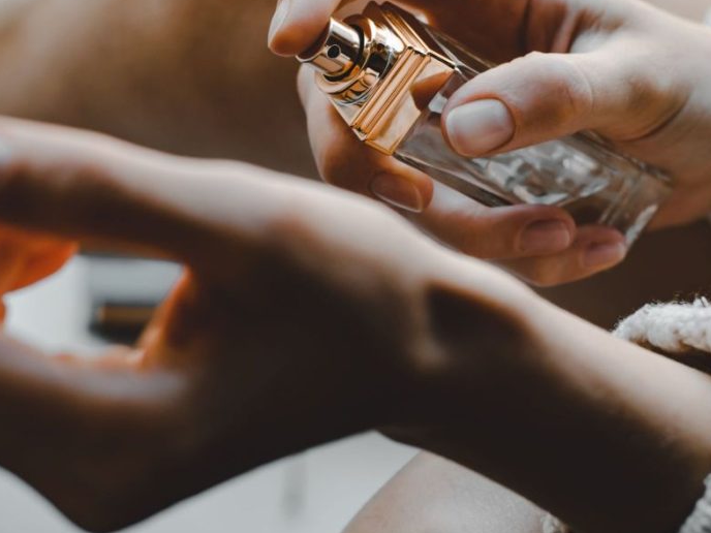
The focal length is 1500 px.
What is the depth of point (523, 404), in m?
0.298
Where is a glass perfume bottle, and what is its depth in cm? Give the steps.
Location: (414, 97)
Opposite edges: (317, 43), (646, 221)
Size in the image = sqrt((646 - 317)^2 + (221 - 43)^2) = 374 px
True size: about 10.0 cm
Depth = focal length * true size / size in the image = 1500 * 10.0 / 374 = 40.1 cm
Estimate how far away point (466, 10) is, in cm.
43.1
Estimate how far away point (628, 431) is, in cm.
31.3
